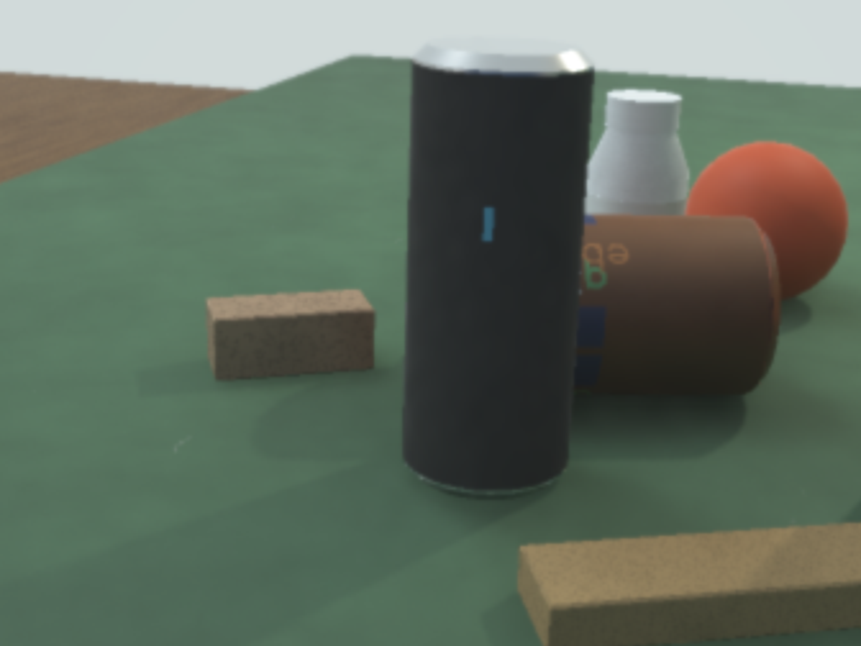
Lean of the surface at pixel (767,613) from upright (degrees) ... 0
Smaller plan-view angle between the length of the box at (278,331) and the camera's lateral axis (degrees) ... 16
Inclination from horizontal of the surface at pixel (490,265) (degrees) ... 90
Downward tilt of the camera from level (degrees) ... 19
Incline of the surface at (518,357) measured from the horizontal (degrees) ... 90
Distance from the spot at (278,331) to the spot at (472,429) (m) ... 0.121
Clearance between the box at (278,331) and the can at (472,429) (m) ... 0.065
